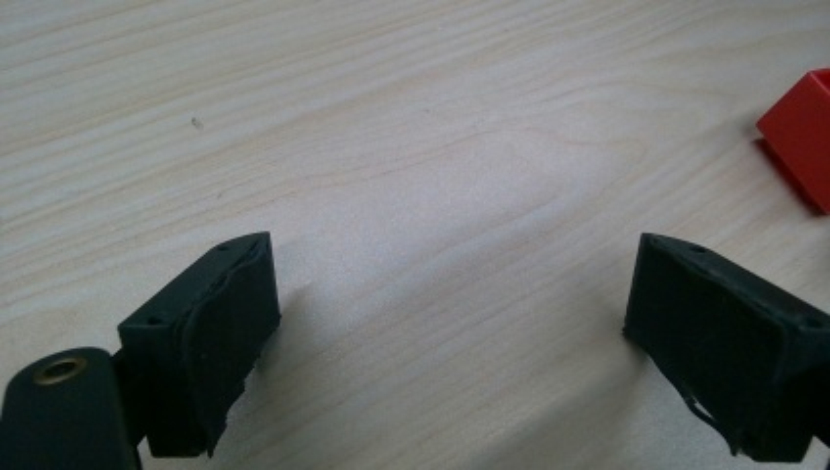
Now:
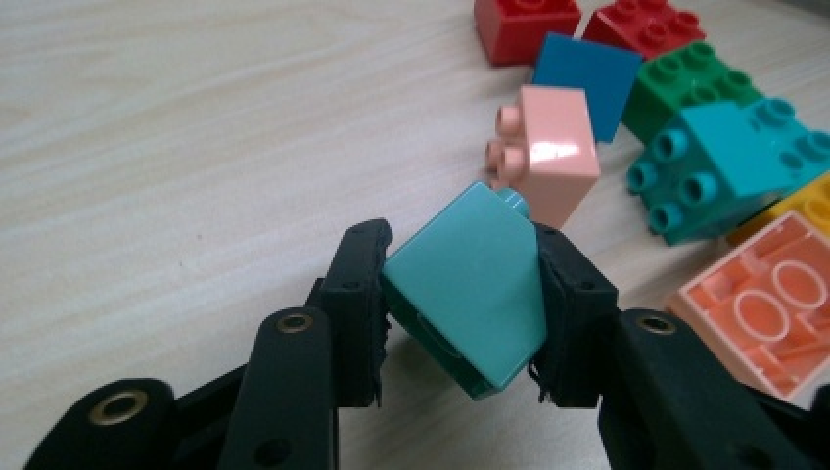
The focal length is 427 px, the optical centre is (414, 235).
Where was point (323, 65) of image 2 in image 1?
[559, 235]
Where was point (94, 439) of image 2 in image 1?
on the gripper
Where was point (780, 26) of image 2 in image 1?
out of view
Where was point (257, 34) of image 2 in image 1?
[441, 185]
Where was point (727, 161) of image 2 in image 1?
out of view
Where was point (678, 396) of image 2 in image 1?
on the gripper
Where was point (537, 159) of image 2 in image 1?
out of view
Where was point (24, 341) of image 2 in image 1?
out of view
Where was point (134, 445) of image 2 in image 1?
on the gripper
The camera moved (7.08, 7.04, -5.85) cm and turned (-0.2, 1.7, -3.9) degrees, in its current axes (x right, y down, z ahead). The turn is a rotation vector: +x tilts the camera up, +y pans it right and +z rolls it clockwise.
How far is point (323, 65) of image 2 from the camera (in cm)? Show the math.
Same point in image 1: (559, 235)
Lens distortion: small
With the camera's turn undone = (559, 235) rotated by (0.2, -1.7, 3.9) degrees = (545, 243)
Disparity in x = 545 − 323 = 222 px
Pixels from centre = 545 − 414 = 131 px
Depth = (focal length × move right − pixels from centre × move ahead) ÷ disparity = (427 × 7.08 − 131 × (-5.85)) ÷ 222 = (3023.16 − (-766.35)) ÷ 222 = 3789.51 ÷ 222 = 17.1 cm
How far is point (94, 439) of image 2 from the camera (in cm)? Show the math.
Same point in image 1: it moves with the camera, so can't triangulate
Depth ≈ 5.2 cm
